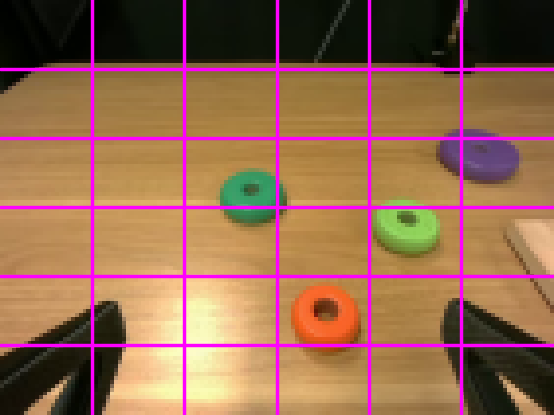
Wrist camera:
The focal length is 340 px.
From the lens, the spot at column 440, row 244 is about 27.7 cm away.
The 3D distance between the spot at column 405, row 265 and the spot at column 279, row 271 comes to 9.8 cm.
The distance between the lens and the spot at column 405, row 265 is 26.1 cm.
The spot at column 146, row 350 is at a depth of 21.2 cm.
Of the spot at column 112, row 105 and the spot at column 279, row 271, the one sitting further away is the spot at column 112, row 105.
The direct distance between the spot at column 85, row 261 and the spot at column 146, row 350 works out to 9.8 cm.
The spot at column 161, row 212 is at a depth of 30.4 cm.
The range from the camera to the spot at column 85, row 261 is 26.3 cm.
